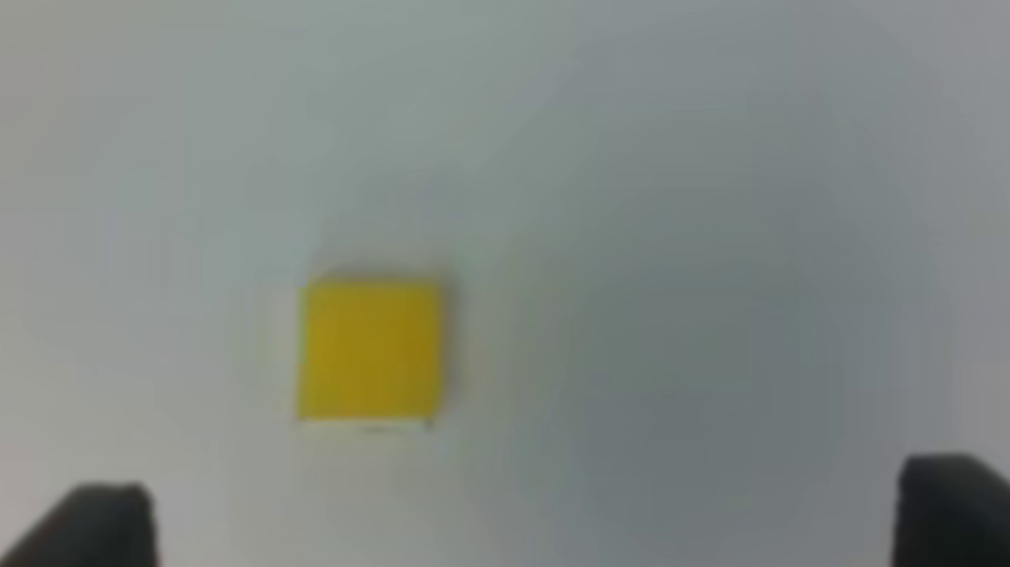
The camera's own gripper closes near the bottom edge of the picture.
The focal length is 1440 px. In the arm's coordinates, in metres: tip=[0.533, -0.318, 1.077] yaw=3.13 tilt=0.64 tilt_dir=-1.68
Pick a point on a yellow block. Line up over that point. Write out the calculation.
Yellow block: pixel (372, 364)
Where the gripper would land: (388, 541)
Error right in the picture: about -0.007 m
Error up in the picture: about 0.049 m
Picture right, in the arm's axes = (cos(yaw), sin(yaw)) = (cos(3.13), sin(3.13)) = (-1.000, 0.012)
Picture up, in the arm's axes = (-sin(yaw), cos(yaw)) = (-0.012, -1.000)
Move = error right * picture right + error up * picture up = -0.007 * (-1.000, 0.012) + 0.049 * (-0.012, -1.000) = (0.006, -0.049) m
Goal = tip + move = (0.533, -0.318) + (0.006, -0.049) = (0.539, -0.367) m
Length of the move = sqrt(0.006^2 + (-0.049)^2) = 0.049 m
Lined up before moving (within 0.02 m)? 0.049 >= 0.02, so no
